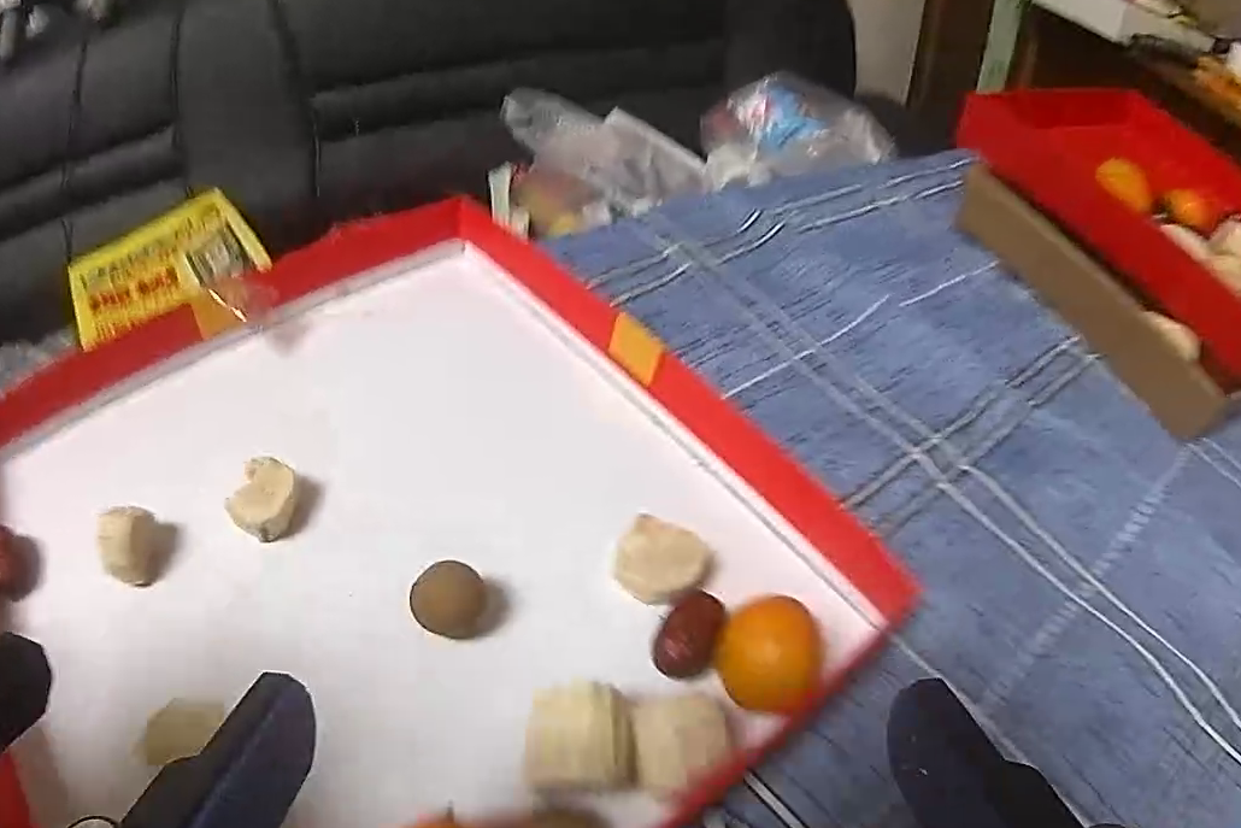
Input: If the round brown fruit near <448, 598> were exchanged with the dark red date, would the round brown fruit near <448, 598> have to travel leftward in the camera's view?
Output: no
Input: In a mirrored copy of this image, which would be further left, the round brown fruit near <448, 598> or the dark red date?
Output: the dark red date
